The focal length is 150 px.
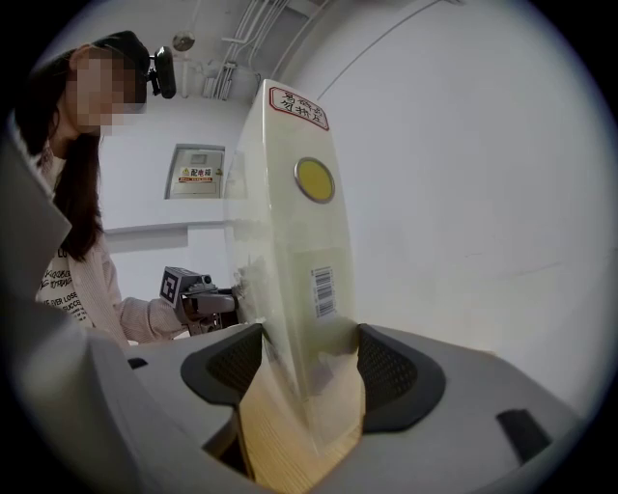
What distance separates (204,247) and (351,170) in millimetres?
1040

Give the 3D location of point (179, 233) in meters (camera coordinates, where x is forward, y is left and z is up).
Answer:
(0.863, 0.977, 0.106)

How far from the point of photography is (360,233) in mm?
590

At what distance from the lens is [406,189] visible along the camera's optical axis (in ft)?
1.364

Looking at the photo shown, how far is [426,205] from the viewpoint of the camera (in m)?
0.372

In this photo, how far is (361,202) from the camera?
568 mm

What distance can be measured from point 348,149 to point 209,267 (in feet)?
3.648

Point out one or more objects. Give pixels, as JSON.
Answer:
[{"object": "folder", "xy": [291, 271]}]

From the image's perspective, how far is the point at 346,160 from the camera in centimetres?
59.6

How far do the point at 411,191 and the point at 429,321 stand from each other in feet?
1.427

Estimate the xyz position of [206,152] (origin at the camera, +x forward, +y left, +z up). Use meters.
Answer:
(0.927, 0.868, 0.792)

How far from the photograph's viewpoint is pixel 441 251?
34.8 cm

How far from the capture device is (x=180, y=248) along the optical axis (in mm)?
861

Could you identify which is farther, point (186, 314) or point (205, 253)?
point (205, 253)

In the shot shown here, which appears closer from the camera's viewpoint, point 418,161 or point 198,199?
point 418,161

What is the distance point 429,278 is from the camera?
382 mm

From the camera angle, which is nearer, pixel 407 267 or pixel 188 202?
pixel 407 267

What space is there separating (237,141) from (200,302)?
142.4cm
